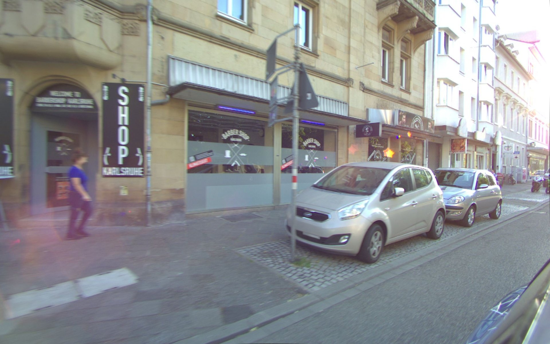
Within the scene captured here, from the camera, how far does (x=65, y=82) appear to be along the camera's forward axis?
6.28 meters

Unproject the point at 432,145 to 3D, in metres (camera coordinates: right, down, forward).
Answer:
(10.66, -1.48, 18.77)

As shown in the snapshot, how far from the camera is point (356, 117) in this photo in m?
11.3

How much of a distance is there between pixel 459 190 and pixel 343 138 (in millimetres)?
4351

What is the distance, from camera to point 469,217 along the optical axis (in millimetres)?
7437

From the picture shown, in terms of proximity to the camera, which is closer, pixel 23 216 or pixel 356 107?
pixel 23 216

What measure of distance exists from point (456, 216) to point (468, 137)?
12.6 m

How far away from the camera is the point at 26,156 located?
6.21 metres

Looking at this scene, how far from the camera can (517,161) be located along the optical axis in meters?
29.2

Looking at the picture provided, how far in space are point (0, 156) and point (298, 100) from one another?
6324 mm

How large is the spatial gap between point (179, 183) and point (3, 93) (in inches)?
157

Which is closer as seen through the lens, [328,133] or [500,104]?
[328,133]

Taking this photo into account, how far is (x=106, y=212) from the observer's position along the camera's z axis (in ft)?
20.2

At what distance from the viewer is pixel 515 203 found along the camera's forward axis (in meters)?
12.8

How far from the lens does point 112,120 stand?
6210mm

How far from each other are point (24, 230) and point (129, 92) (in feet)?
11.3

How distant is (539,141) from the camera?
1353 inches

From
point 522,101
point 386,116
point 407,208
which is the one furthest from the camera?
point 522,101

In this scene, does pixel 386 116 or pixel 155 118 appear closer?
pixel 155 118

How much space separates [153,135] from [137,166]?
754 millimetres

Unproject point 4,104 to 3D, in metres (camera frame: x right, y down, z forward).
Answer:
(-5.61, -1.29, 5.97)

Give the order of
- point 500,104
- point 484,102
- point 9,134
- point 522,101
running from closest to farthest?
point 9,134 → point 484,102 → point 500,104 → point 522,101

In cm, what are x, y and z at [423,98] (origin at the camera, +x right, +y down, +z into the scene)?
(819, -363, 1530)
